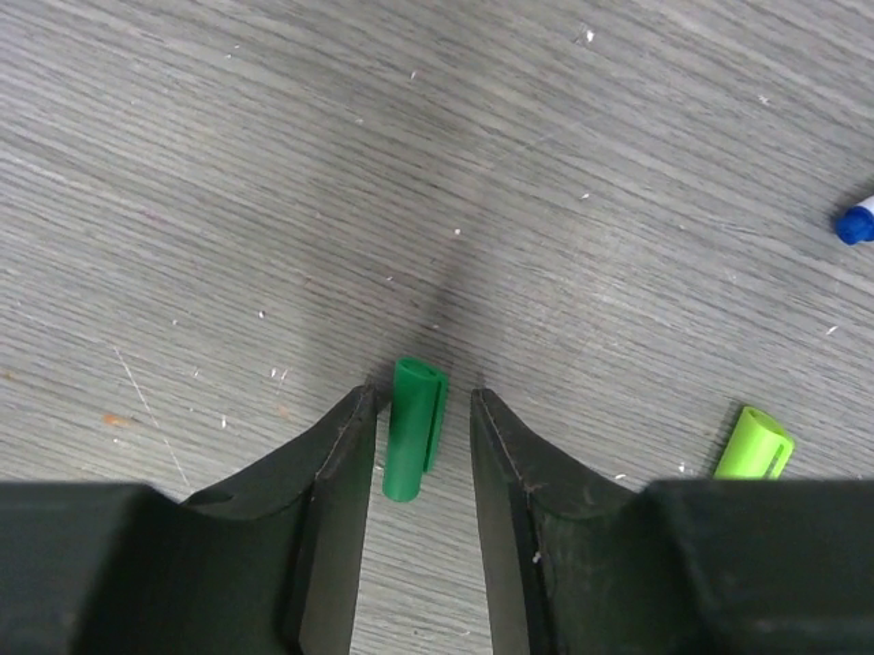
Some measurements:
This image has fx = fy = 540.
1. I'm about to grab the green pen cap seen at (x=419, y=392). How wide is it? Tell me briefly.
14 mm or so.
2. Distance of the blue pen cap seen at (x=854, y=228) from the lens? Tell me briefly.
About 130 mm from the camera.
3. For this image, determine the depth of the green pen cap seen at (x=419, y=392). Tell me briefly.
The camera is 143 mm from the green pen cap seen at (x=419, y=392).
